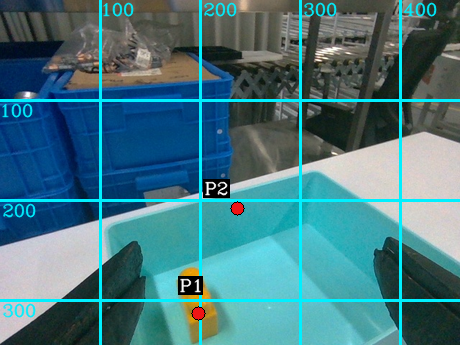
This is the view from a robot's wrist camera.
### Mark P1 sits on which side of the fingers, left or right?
left

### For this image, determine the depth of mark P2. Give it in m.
0.418

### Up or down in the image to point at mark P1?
down

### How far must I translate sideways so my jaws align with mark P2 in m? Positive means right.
-0.006

